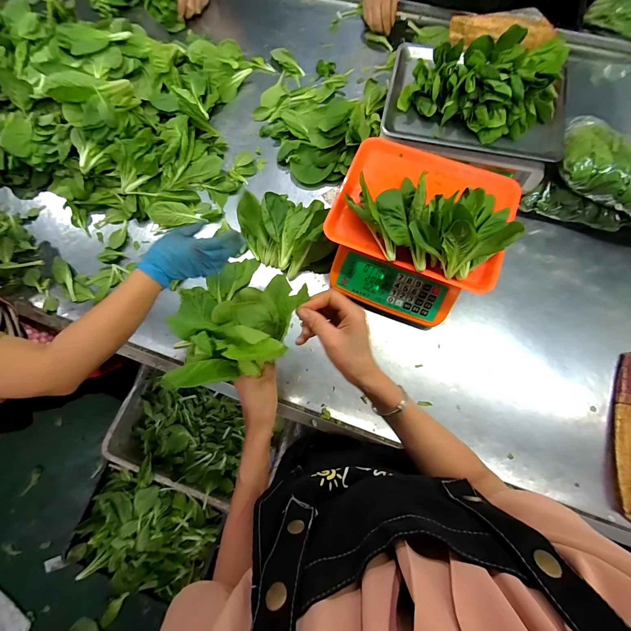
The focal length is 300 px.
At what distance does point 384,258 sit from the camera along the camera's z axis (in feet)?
1.639

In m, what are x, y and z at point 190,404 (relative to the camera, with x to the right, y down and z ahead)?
(-0.440, 0.312, 1.050)

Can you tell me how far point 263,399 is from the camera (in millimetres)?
416

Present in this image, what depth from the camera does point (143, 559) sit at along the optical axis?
3.068 ft

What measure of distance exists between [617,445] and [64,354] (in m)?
0.885

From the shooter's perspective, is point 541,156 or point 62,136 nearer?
point 541,156

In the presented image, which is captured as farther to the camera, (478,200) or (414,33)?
(414,33)

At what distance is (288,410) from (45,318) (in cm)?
52.1

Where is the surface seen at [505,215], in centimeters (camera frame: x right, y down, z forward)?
(28.5, -15.0, 44.9)

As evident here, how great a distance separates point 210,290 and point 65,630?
62.86 inches

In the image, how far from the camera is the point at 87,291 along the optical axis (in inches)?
24.77

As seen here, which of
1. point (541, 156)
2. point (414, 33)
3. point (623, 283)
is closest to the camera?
point (541, 156)

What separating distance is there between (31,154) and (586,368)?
3.875ft

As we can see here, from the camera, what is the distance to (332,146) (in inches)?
26.23

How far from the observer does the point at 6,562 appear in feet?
3.998

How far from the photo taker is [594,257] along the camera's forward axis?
62.1 centimetres

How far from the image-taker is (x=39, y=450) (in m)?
1.292

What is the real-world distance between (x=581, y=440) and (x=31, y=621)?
196.2 cm

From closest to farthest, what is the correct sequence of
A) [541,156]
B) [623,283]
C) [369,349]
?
1. [369,349]
2. [541,156]
3. [623,283]

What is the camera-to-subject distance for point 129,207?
2.137ft

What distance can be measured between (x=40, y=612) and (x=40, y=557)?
19.7 cm

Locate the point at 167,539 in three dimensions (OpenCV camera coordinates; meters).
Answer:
(-0.473, 0.712, 0.952)
